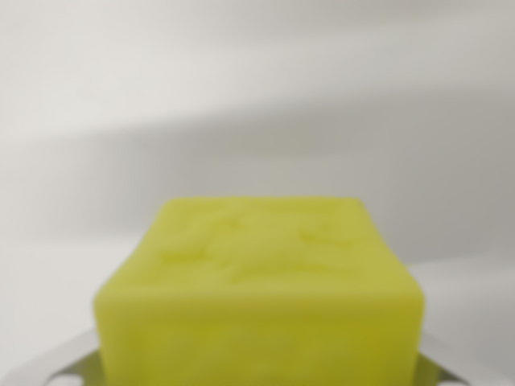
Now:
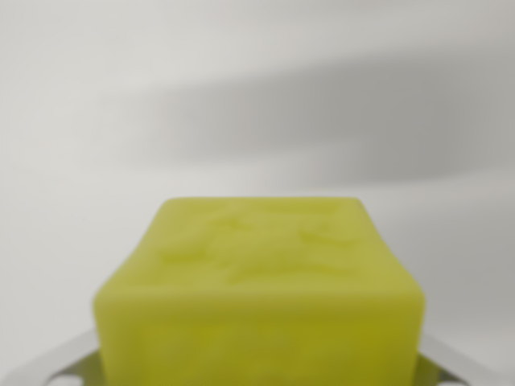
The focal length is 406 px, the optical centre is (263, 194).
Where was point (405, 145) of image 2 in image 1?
[485, 187]
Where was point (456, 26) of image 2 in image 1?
out of view
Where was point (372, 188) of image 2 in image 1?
[429, 250]
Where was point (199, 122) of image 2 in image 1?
[162, 152]
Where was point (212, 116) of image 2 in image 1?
[182, 142]
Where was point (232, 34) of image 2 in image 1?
[212, 12]
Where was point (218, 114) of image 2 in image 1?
[191, 139]
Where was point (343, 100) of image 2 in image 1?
[388, 116]
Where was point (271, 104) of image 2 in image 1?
[275, 124]
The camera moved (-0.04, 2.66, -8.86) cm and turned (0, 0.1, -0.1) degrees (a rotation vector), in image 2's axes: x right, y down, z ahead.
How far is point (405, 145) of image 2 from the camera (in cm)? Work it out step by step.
Match in image 1: (485, 187)
Lens distortion: small
With the camera's turn undone = (485, 187) rotated by (0, -0.1, 0.1) degrees = (484, 187)
Parallax in x = 484 − 405 = 79 px
Pixels from centre = 484 − 263 = 221 px
Depth = (focal length × move right − pixels from centre × move ahead) ÷ parallax = (406 × (-0.04) − 221 × (-8.86)) ÷ 79 = (-16.24 − (-1958.06)) ÷ 79 = 1941.82 ÷ 79 = 24.6 cm
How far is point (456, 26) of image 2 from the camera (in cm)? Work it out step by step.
Match in image 1: out of view, so can't triangulate
Estimated depth ≈ 22.9 cm
